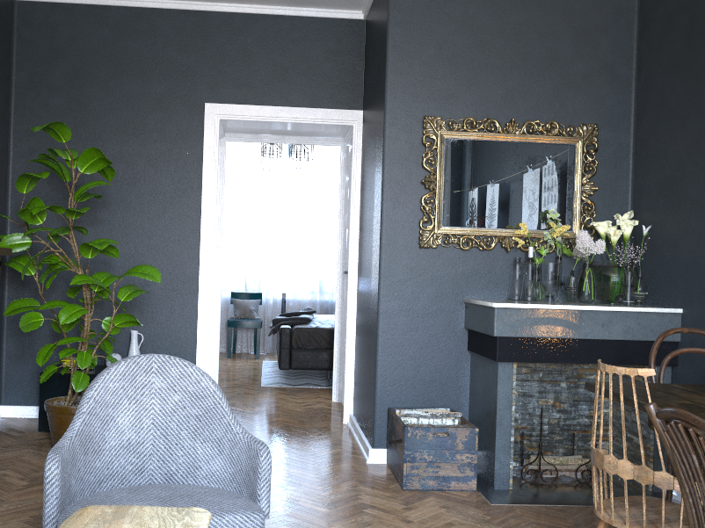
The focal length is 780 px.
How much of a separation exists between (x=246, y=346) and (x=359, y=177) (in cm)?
498

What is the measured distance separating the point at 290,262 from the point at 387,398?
5.76m

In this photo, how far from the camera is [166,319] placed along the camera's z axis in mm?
5535

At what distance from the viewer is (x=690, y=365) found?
4.01 m

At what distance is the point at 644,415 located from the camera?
4226 mm

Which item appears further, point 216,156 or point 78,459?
point 216,156

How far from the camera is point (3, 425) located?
16.7ft

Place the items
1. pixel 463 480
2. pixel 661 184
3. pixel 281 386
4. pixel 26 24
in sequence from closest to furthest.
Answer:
1. pixel 463 480
2. pixel 661 184
3. pixel 26 24
4. pixel 281 386

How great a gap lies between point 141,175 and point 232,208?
453cm

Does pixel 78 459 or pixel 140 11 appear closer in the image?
pixel 78 459

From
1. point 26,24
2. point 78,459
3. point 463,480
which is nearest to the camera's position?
point 78,459

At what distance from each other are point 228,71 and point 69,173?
1.63 metres

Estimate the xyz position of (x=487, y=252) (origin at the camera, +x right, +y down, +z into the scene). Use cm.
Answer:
(79, -7, 462)

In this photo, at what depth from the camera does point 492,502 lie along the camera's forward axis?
3.81 metres

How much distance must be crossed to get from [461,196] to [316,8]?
6.56ft

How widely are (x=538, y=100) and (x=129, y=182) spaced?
285 centimetres

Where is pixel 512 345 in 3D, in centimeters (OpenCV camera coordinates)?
(82, 42, 403)

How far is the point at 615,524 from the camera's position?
2386mm

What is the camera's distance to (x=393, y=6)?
4.57 m

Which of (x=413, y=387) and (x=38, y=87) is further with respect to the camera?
(x=38, y=87)

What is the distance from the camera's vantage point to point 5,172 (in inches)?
211

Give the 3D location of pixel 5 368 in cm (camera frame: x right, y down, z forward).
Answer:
(-245, 74, 541)

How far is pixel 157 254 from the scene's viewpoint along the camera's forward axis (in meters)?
5.53
